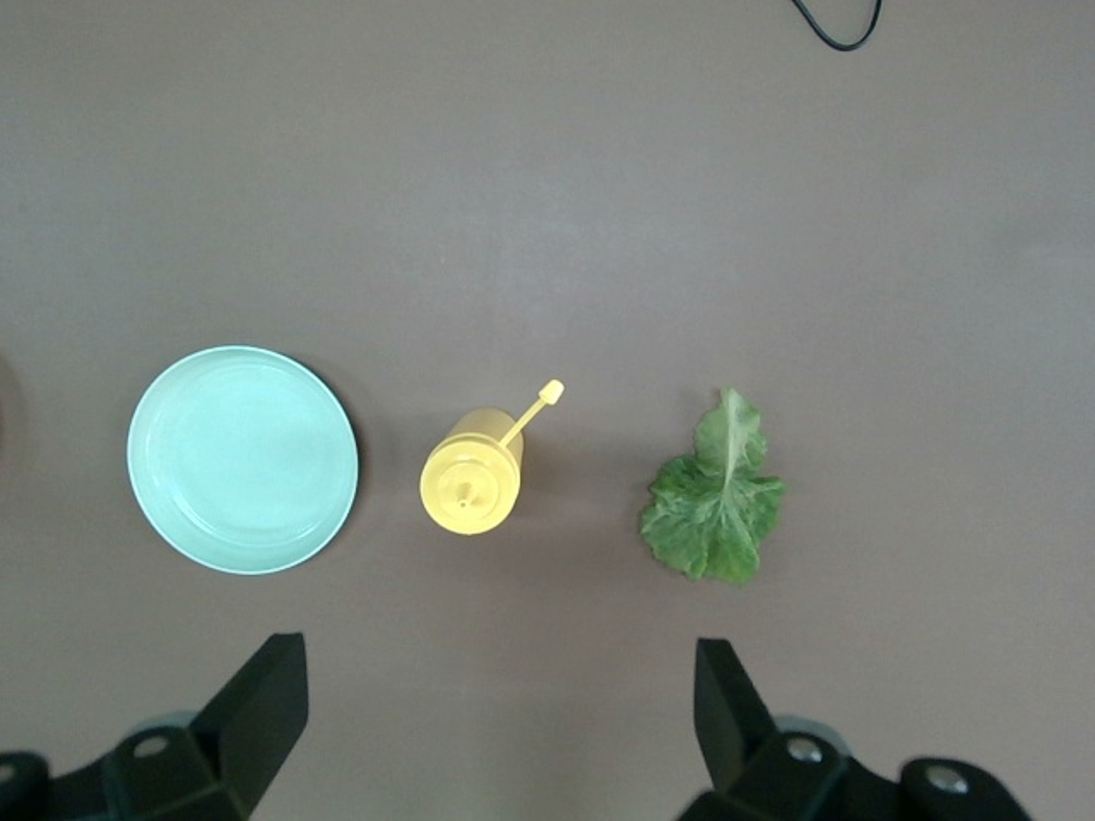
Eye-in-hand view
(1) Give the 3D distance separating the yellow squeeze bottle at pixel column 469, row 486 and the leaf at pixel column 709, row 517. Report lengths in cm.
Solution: ~25.1 cm
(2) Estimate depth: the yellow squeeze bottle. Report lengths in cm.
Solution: ~41.1 cm
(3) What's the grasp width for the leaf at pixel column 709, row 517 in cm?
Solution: ~10.6 cm
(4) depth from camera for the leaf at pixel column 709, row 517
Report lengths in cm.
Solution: ~57.2 cm
